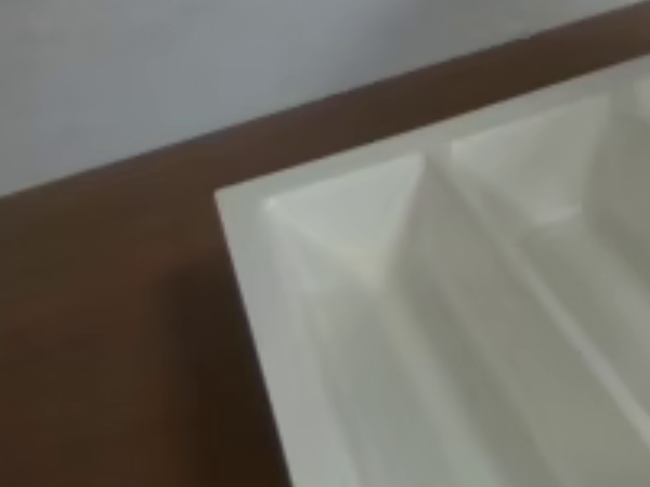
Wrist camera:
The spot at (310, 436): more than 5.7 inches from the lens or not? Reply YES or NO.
YES
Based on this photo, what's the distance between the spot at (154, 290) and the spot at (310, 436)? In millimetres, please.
205 millimetres
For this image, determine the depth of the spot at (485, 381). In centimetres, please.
38.0 centimetres
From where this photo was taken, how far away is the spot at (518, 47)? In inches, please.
24.6 inches
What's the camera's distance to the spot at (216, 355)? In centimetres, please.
43.3 centimetres
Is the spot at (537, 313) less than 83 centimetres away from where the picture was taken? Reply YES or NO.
YES
